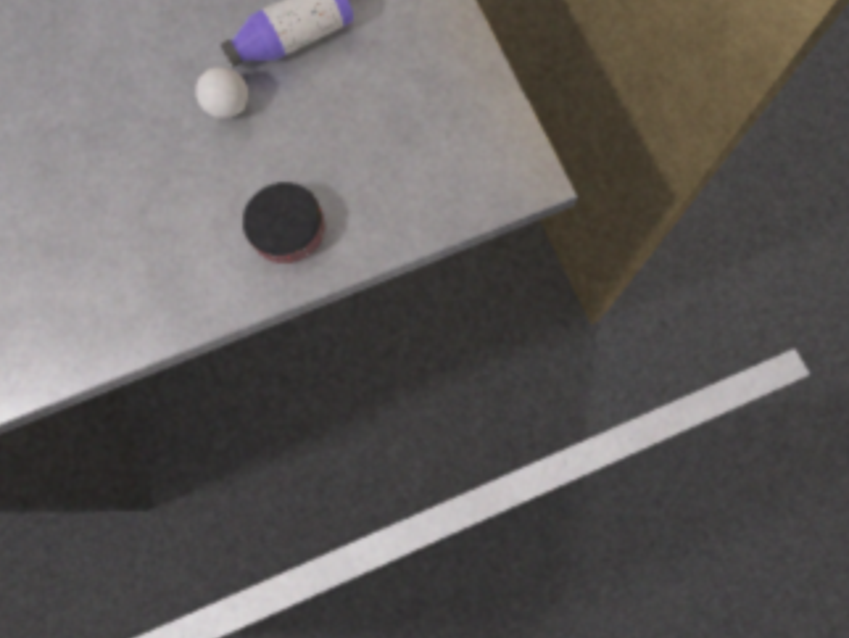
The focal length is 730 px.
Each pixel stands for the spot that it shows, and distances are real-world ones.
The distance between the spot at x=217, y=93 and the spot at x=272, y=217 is 15.7 centimeters.
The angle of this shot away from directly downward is 14 degrees.
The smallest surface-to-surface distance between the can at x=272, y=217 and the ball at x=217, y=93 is 10.3 centimeters.
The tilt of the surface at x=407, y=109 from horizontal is 0 degrees.
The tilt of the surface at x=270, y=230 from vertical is 90 degrees.
